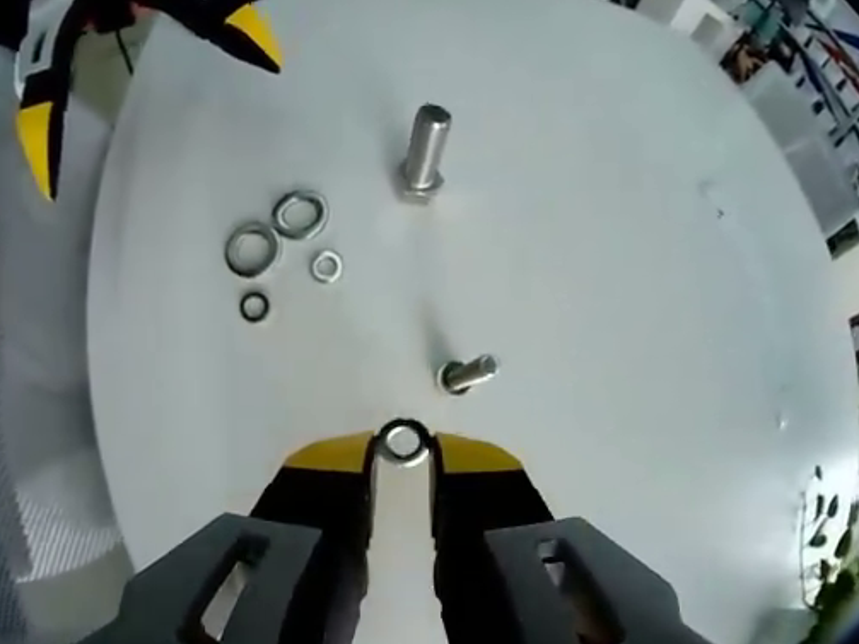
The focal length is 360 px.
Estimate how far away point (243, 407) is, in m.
0.175
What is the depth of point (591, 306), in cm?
21.4
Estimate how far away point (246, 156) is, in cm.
23.4
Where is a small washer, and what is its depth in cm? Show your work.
Location: (296, 197)
Edges: (272, 215), (327, 215)
Apparent span = 327 - 272 = 55 px
Actual span: about 3.5 cm
Distance from the camera = focal length * actual span / apparent span = 360 * 3.5 / 55 = 22.9 cm
